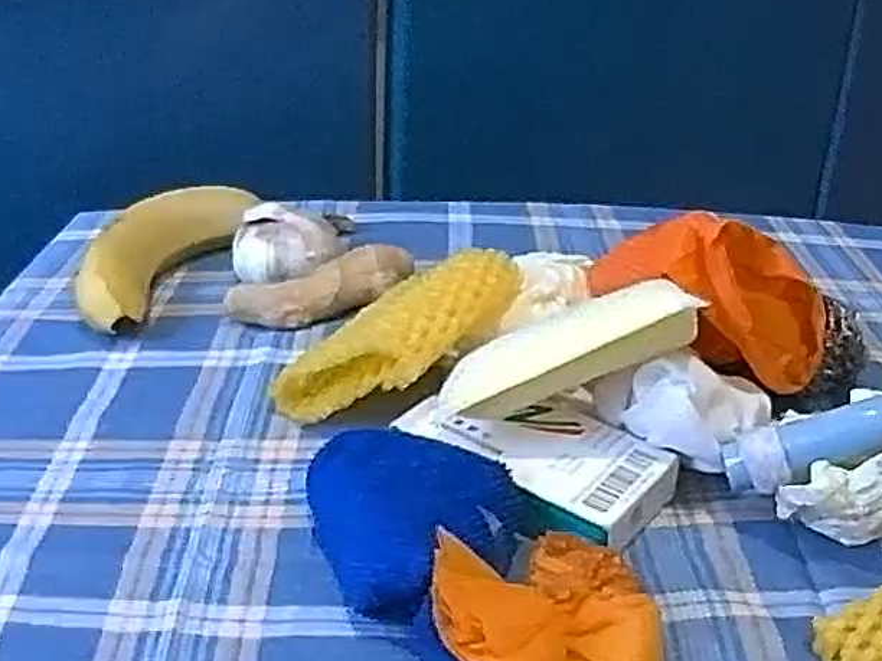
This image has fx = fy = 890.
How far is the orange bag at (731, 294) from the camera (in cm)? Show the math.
Physical size ≈ 8.5 cm
Edge pixels: (632, 237), (824, 348)
Size in the image = √((824 − 632)² + (348 − 237)²) = 222 px
Depth = focal length × physical size / size in the image = 890 × 8.5 / 222 = 34.1 cm
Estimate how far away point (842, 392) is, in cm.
37.0
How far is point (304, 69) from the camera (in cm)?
59.5
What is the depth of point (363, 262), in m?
0.408
